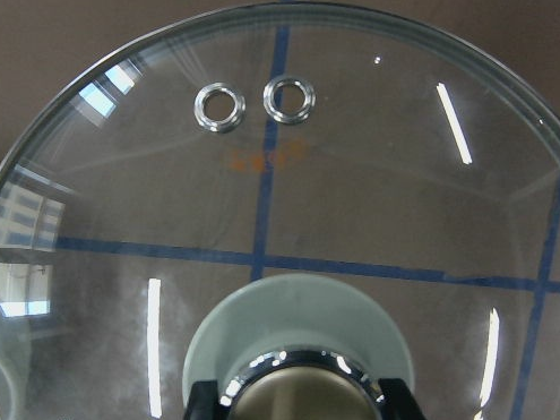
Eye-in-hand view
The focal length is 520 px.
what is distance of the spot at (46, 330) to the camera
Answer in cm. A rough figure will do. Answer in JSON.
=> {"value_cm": 21}
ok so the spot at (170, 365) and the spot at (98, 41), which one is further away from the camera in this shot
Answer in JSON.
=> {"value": "spot at (98, 41)"}
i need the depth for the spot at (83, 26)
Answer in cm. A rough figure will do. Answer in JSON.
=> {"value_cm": 39}
